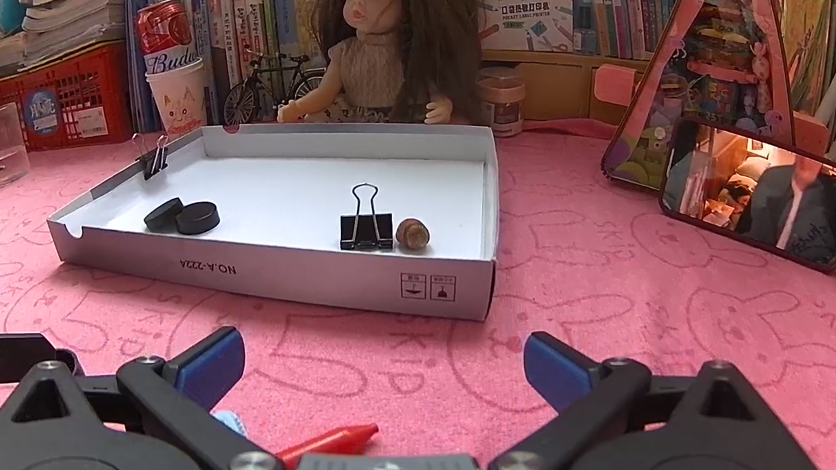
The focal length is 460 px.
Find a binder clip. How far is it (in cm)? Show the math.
Pixel: (364, 231)
Edges: (341, 216), (391, 216)
Apparent size = 391 - 341 = 50 px
Physical size ≈ 3.3 cm
Distance = focal length * physical size / apparent size = 460 * 3.3 / 50 = 30.4 cm
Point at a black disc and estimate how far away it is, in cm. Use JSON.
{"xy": [197, 217], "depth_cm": 31.4}
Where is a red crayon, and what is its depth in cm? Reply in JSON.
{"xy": [351, 439], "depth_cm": 15.6}
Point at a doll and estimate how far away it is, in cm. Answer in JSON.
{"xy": [395, 7], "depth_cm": 42.7}
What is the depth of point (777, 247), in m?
0.25
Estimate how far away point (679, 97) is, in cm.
31.8
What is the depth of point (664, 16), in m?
0.48
